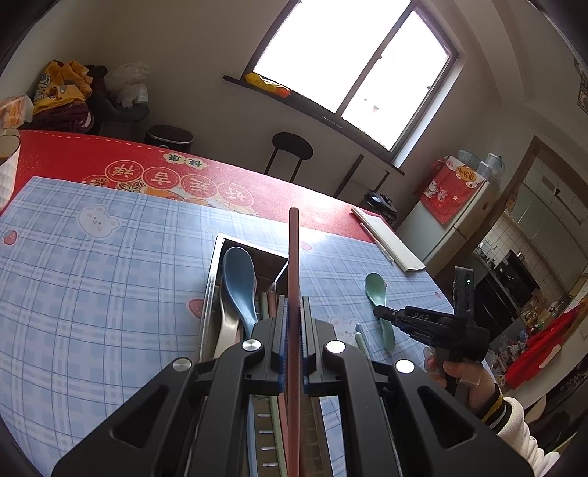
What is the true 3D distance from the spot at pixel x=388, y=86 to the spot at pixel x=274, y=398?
Roughly 189.1 cm in a straight line.
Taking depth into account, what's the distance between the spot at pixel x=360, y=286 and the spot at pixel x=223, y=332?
Estimated: 27.2 cm.
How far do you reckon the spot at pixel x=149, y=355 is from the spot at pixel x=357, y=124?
My estimate is 174.9 cm.
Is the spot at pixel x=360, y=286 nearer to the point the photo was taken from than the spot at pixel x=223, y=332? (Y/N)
N
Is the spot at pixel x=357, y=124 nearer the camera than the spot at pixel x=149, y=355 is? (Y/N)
N
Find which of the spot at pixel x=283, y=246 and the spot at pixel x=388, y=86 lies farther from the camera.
Probably the spot at pixel x=388, y=86.
